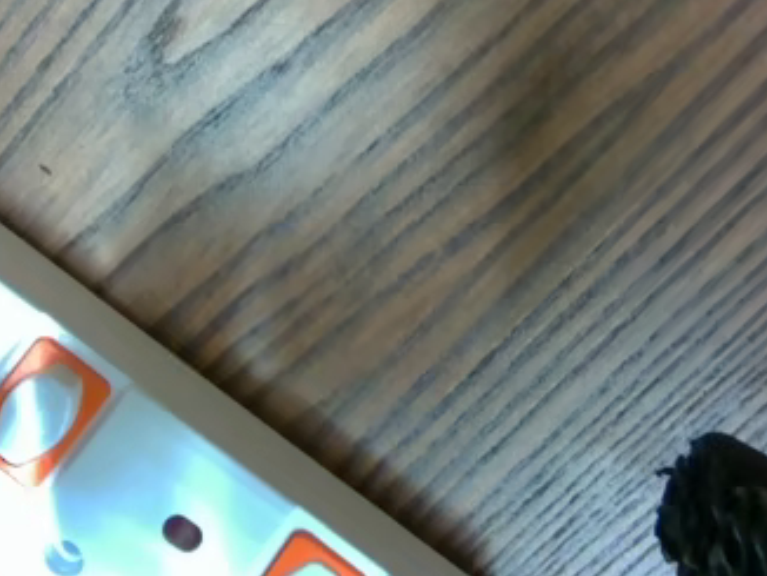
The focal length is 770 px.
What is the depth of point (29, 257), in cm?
14.1
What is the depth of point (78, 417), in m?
0.126
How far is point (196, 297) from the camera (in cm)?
14.5
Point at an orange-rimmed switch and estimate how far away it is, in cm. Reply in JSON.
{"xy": [43, 407], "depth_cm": 12.6}
